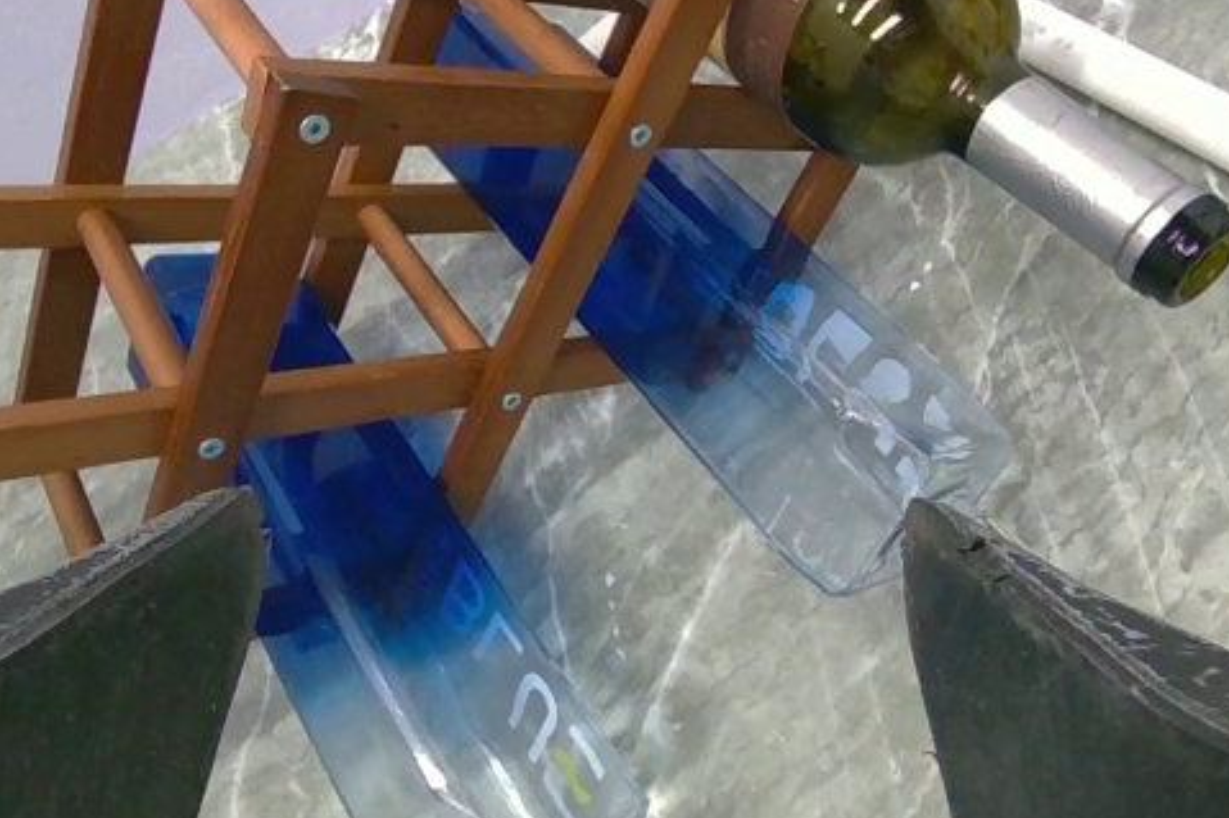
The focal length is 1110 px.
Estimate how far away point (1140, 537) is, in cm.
38.7
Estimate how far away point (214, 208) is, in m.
0.400
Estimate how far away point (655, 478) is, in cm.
44.9
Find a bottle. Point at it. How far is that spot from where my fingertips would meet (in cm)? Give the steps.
Where the fingertips would meet: pixel (580, 522), depth ≈ 14.9 cm
Bottle: pixel (488, 793), depth ≈ 30.8 cm
Ahead = object depth − fingertip depth = 30.8 − 14.9 = 15.9 cm
Right of the fingertips ≈ -3.2 cm
Down from the fingertips ≈ 9.4 cm
Distance = √(ahead² + right² + down²) = √(15.9² + (-3.2)² + 9.4²) = 18.7 cm
